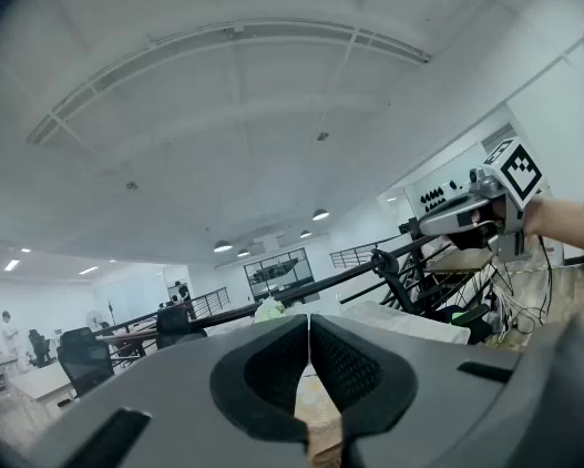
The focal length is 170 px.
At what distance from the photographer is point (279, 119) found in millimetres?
2575

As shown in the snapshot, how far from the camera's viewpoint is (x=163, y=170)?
2737 mm

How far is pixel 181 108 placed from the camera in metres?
1.857

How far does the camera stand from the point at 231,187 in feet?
12.977

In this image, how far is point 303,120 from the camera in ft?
8.878

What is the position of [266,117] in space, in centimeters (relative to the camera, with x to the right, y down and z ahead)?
(-45.7, -196.0, 247.3)

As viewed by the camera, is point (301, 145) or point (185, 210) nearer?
point (301, 145)

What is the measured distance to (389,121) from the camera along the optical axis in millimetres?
2797

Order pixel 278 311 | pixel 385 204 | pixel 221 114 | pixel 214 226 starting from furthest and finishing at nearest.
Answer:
pixel 214 226 → pixel 385 204 → pixel 221 114 → pixel 278 311

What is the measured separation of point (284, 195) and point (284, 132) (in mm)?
2211

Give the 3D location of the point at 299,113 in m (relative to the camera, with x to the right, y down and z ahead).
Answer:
(0.104, -2.117, 2.564)

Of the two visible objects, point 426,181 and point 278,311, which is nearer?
point 278,311

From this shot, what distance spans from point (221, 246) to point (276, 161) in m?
2.768

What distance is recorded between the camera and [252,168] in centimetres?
353.0

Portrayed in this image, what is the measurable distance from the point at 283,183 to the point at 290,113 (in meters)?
1.995

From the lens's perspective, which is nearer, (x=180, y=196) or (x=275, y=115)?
(x=275, y=115)

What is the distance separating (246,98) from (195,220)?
11.962 feet

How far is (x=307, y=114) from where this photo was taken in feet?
8.563

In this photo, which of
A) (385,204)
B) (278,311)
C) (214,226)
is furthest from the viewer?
(214,226)

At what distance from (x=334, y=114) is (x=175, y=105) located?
265.3 centimetres

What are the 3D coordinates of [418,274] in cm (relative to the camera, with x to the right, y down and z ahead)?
(136.4, 45.1, 151.2)

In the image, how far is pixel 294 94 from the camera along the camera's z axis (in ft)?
7.215

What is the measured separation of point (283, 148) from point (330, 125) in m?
1.068
